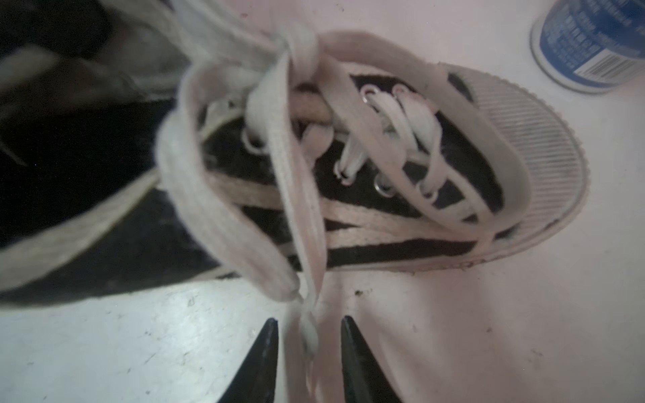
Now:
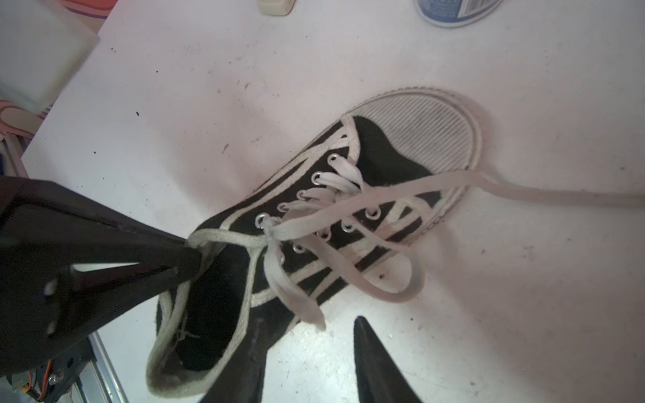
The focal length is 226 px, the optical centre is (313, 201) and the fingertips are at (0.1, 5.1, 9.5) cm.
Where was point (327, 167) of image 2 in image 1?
[389, 91]
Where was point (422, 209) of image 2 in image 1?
[485, 232]
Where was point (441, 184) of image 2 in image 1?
[519, 218]
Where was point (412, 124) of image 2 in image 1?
[516, 128]
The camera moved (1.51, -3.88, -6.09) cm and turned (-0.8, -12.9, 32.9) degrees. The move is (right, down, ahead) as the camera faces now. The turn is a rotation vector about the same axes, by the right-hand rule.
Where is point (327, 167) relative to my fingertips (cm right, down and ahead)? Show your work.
Same point in image 1: (389, 91)
Lens distortion: small
Corrected for the turn = (389, 91) rotated by (0.8, 12.9, -32.9) degrees = (366, 39)
Disparity in y = 39 - 167 = -128 px
Pixels from centre = 39 - 201 = -162 px
Depth = (focal length · move down - pixels from centre · move ahead) / disparity = (226 · (-3.88) - (-162) · (-6.09)) / (-128) = (-876.88 - 986.58) / (-128) = -1863.46 / (-128) = 14.6 cm
Right of the camera ≈ 0.9 cm
Down from the camera ≈ -2.0 cm
From the fingertips = (right, down, depth) - fingertips = (0.9, -2.0, 14.6) - (0.1, 5.1, 9.5) = (0.8, -7.1, 5.1) cm
Between the fingers? no
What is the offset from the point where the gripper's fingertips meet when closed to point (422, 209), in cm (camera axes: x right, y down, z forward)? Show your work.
Same point in image 1: (485, 232)
Lens distortion: small
Corrected for the turn = (485, 232) rotated by (0.8, 12.9, -32.9) degrees = (566, 97)
Disparity in x = 566 - 422 = 144 px
Pixels from centre = 566 - 313 = 253 px
Depth = (focal length · move right - pixels from centre · move ahead) / disparity = (226 · 1.51 - 253 · (-6.09)) / 144 = (341.26 - (-1540.77)) / 144 = 1882.03 / 144 = 13.1 cm
Right of the camera = (x - centre x) · depth / focal length = (422 - 313) · 13.1 / 226 = 6.3 cm
Down from the camera = (y - centre y) · depth / focal length = (209 - 201) · 13.1 / 226 = 0.5 cm
From the fingertips = (right, down, depth) - fingertips = (6.3, 0.5, 13.1) - (0.1, 5.1, 9.5) = (6.2, -4.6, 3.6) cm
Between the fingers? no
